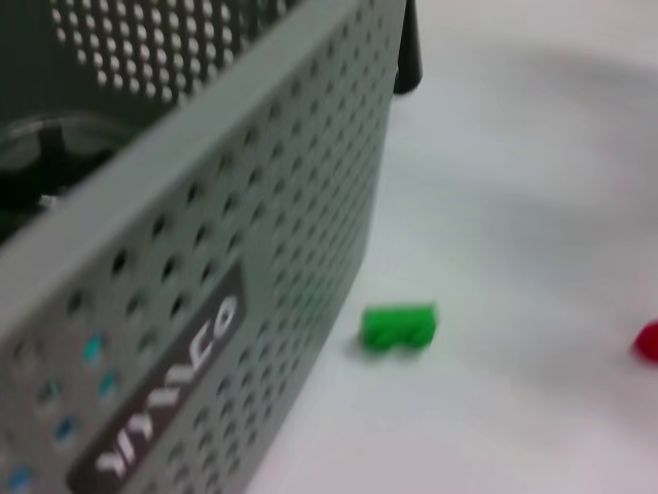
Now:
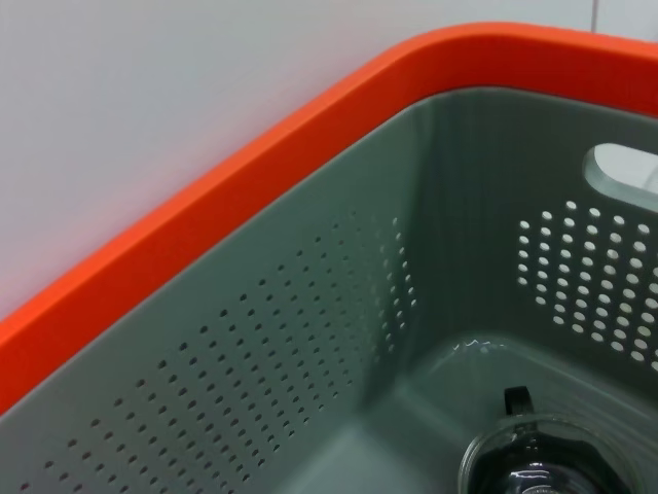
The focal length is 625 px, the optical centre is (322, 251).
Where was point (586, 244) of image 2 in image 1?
out of view
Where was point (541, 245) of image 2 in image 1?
out of view
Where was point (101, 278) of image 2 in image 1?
out of view
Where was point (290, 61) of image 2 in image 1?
out of view
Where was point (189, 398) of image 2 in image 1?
out of view
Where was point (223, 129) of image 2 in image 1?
out of view
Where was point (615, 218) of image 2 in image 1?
out of view
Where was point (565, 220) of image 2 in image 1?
out of view
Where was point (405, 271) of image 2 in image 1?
out of view
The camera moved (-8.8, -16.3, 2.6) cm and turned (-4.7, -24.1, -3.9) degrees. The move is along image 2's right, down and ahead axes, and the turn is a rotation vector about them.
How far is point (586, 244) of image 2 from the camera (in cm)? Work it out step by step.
Same point in image 1: out of view, so can't triangulate
Depth by eye ≈ 28.2 cm
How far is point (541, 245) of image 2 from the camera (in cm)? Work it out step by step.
Same point in image 1: out of view, so can't triangulate
Depth by eye ≈ 30.0 cm
